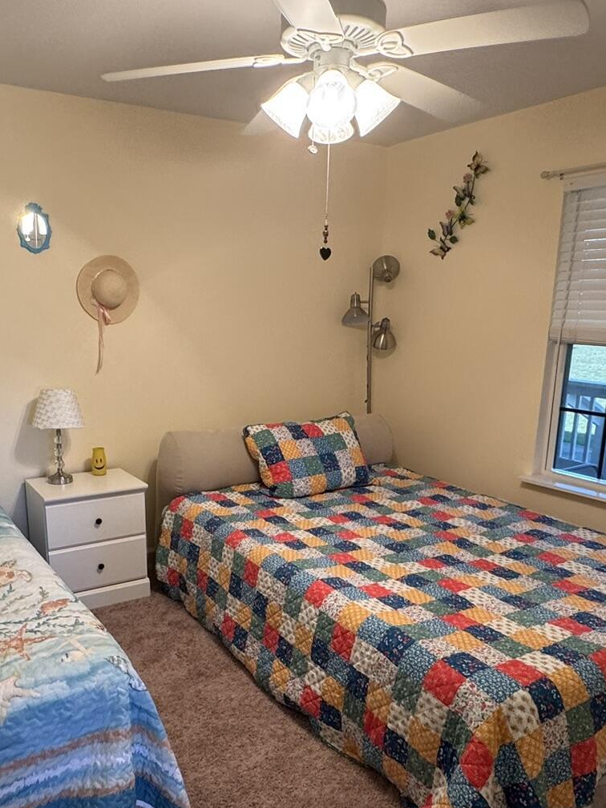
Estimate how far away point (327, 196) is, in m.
1.96
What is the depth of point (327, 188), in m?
1.96
